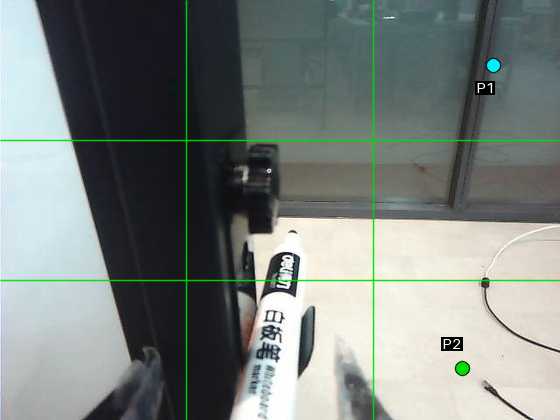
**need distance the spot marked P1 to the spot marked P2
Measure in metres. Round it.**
Around 1.1 meters, point to point.

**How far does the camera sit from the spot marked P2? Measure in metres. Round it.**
Approximately 1.1 meters.

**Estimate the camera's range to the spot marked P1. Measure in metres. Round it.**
Its depth is about 1.6 meters.

